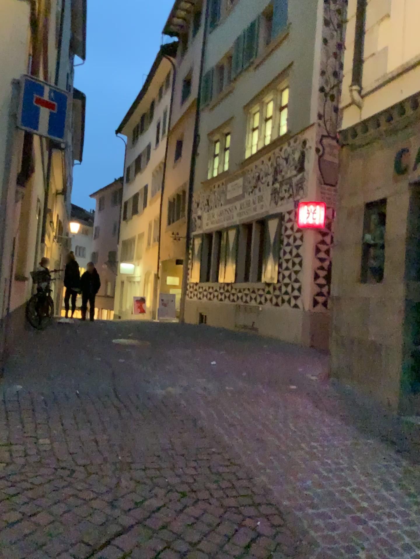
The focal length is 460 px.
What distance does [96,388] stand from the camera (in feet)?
15.6

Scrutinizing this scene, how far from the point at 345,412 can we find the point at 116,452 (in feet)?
8.32

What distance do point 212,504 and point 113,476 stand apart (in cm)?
65

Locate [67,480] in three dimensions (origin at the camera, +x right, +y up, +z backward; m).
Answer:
(-0.85, -1.25, -2.78)

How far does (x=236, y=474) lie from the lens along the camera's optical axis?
10.4 feet

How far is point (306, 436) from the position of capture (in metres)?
4.03

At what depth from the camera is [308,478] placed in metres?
3.25

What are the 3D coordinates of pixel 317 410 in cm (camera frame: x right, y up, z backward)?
(112, -142, -477)

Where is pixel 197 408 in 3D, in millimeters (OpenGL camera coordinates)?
(-121, -1332, -4531)

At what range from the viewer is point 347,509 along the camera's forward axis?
114 inches

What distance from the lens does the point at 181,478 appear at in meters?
3.01

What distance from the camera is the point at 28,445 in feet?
10.5

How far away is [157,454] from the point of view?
131 inches

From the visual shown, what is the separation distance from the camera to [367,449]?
3.85 metres
